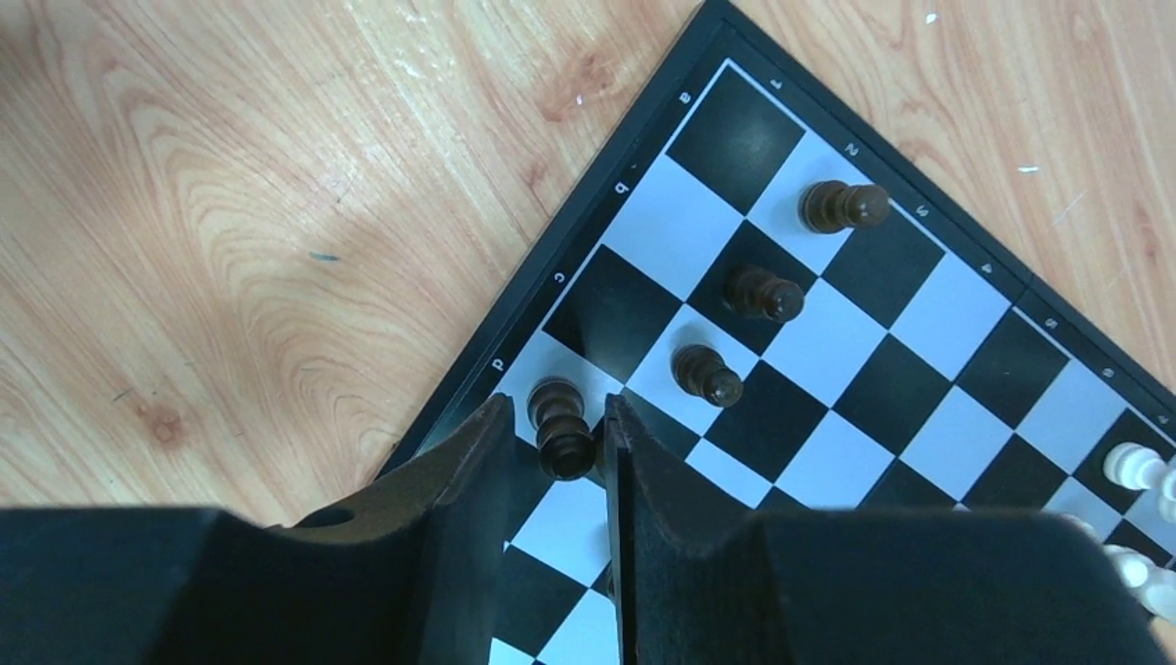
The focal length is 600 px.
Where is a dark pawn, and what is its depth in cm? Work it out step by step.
Location: (703, 374)
Opposite edges: (689, 393), (723, 360)
Apparent span = √((723 - 689)² + (393 - 360)²) = 47 px
Actual span ≈ 1.4 cm
Distance from the camera = focal length · actual span / apparent span = 600 · 1.4 / 47 = 17.9 cm
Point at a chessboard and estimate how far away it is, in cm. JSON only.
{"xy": [940, 395], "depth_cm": 20.2}
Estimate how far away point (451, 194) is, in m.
0.18
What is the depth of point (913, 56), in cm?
19.5
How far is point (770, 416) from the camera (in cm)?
19.4
